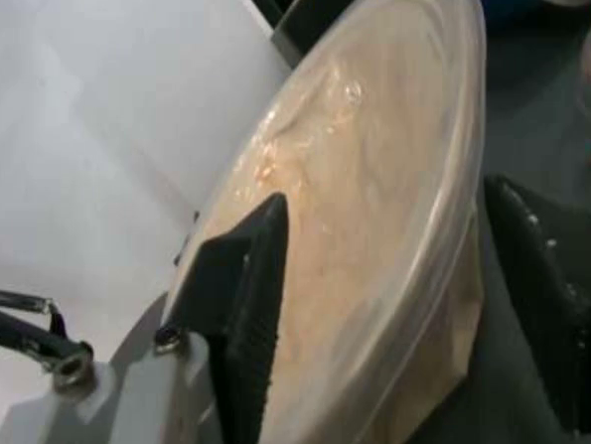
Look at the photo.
Prompt: i need the depth for point (131, 120)
a. 28.3 inches b. 13.4 inches c. 41.2 inches d. 19.5 inches
Response: d

Prompt: depth of point (429, 417)
a. 10.1 inches b. 15.3 inches c. 6.7 inches d. 4.4 inches
Response: c

Prompt: Point (28, 106) is how far from the camera?
a. 11.5 inches b. 6.6 inches c. 3.8 inches d. 20.2 inches
Response: d

Prompt: Please tell me the depth of point (110, 239) as seen from the camera.
a. 46.8 inches b. 10.3 inches c. 22.0 inches
Response: c

Prompt: Tell me the distance from the viewpoint to point (72, 67).
a. 79.8 inches b. 39.4 inches c. 19.5 inches
Response: c

Prompt: Calculate the distance from point (131, 120) to point (28, 106).
a. 3.1 inches b. 4.3 inches
Response: b

Prompt: please estimate depth for point (106, 220)
a. 10.9 inches b. 21.7 inches
Response: b

Prompt: Tell me the distance from the viewpoint to point (85, 90).
a. 20.0 inches b. 10.5 inches
Response: a

